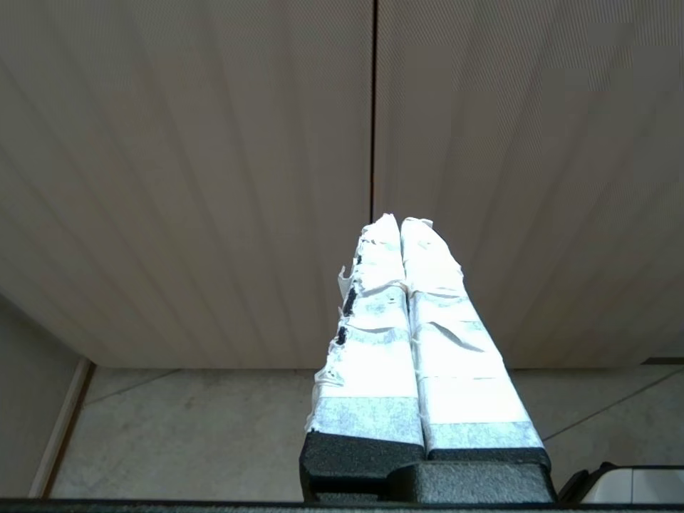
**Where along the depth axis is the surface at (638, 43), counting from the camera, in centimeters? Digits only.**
27.2

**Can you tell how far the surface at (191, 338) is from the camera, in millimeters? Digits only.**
636

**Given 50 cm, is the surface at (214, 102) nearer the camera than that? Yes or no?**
Yes.

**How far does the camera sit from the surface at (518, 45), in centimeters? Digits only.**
27.7

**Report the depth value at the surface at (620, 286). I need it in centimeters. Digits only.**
50.6

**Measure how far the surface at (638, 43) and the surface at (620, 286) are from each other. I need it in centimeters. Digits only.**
31.4

